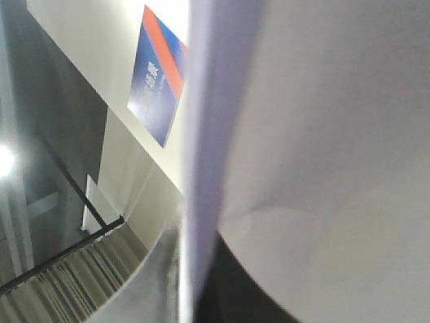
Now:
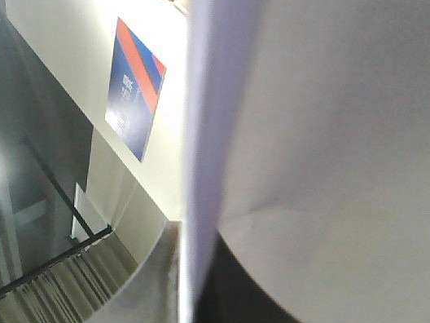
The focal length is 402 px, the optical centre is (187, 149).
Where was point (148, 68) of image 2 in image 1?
[174, 54]
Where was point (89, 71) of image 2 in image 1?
[113, 59]
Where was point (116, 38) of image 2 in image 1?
[142, 26]
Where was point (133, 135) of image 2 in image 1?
[156, 122]
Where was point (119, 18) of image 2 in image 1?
[146, 6]
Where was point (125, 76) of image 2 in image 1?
[150, 63]
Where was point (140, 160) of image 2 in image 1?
[163, 146]
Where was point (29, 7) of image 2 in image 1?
out of view
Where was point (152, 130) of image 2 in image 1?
[176, 116]
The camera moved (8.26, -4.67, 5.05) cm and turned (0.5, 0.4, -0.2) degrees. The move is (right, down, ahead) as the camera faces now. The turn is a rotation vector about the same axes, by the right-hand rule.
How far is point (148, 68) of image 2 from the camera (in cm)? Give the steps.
In image 1: (174, 54)
Lens distortion: small
Without the rotation = (174, 54) rotated by (-0.5, -0.4, 0.2) degrees = (172, 58)
Parallax in x = 172 - 148 = 24 px
Pixels from centre = 172 - 187 = -15 px
Depth = (focal length × move right - pixels from centre × move ahead) / parallax = (402 × 8.26 - (-15) × 5.05) / 24 = (3320.52 - (-75.75)) / 24 = 3396.27 / 24 = 141.5 cm
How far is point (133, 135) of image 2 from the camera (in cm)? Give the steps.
In image 1: (156, 122)
Lens distortion: small
Without the rotation = (156, 122) rotated by (-0.5, -0.4, 0.2) degrees = (153, 125)
Parallax in x = 153 - 133 = 20 px
Pixels from centre = 153 - 187 = -34 px
Depth = (focal length × move right - pixels from centre × move ahead) / parallax = (402 × 8.26 - (-34) × 5.05) / 20 = (3320.52 - (-171.7)) / 20 = 3492.22 / 20 = 174.6 cm
